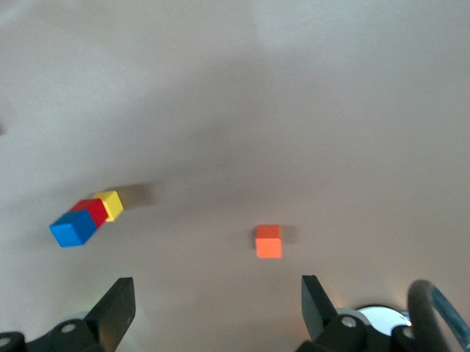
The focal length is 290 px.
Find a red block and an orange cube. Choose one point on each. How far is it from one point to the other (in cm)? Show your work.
Red block: pixel (95, 207), depth ≈ 56.6 cm
Orange cube: pixel (268, 234), depth ≈ 59.6 cm
Offset across the image ≈ 35.4 cm
Depth offset = 59.6 − 56.6 = 3.0 cm
Straight-line distance = √(offset across the image² + depth offset²) = √(35.4² + 3.0²) = 35.5 cm
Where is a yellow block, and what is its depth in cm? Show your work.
Location: (110, 197)
Edges: (103, 191), (117, 217)
Span in the image = √((117 − 103)² + (217 − 191)²) = 30 px
Physical span ≈ 6.4 cm
Distance from the camera = focal length × physical span ÷ span in the image = 290 × 6.4 ÷ 30 = 61.9 cm
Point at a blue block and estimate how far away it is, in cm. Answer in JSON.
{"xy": [74, 227], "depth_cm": 50.3}
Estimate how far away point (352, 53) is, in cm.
45.4
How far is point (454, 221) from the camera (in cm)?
56.1
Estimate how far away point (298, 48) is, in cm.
46.1
